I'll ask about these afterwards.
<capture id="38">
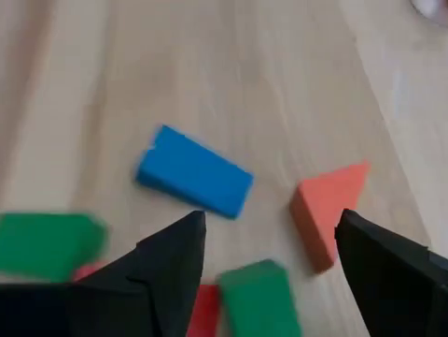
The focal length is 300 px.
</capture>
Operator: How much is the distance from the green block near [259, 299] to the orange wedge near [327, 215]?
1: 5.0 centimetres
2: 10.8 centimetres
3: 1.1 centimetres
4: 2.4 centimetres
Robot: 1
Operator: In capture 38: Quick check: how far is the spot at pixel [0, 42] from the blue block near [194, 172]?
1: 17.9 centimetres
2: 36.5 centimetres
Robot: 1
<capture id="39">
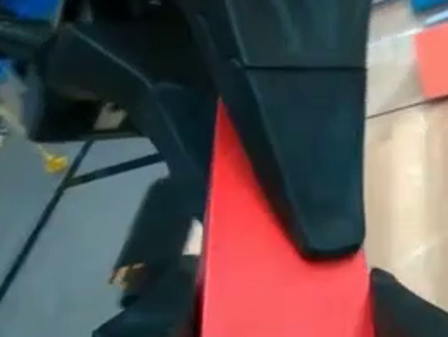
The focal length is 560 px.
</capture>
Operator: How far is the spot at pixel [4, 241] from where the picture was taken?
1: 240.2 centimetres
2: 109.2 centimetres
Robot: 1
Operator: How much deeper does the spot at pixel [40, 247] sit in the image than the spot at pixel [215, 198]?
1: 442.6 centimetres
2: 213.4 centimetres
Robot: 2
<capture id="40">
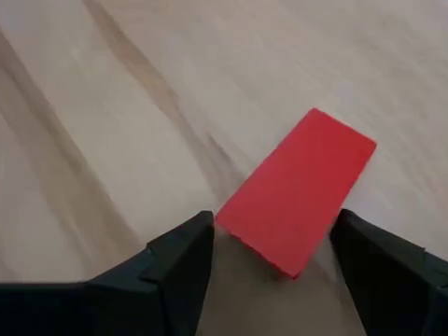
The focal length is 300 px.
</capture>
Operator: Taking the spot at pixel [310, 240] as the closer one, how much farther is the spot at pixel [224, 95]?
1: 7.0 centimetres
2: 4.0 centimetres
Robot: 2
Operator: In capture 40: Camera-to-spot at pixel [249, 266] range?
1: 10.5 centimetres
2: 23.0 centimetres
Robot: 1
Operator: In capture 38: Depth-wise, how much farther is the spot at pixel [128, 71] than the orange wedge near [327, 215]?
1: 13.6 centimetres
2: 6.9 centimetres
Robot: 2
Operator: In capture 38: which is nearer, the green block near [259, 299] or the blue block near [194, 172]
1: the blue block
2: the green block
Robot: 2
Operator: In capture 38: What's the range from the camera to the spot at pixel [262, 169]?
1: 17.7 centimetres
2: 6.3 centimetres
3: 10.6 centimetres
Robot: 1
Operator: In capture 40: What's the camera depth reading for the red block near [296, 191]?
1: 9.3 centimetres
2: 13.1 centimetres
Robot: 1
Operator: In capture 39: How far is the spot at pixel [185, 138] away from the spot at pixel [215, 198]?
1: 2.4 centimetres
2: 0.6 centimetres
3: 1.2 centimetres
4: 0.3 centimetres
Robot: 1
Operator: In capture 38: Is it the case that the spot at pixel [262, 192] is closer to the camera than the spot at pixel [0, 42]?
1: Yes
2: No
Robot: 1
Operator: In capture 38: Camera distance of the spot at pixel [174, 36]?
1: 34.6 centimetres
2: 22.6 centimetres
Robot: 2
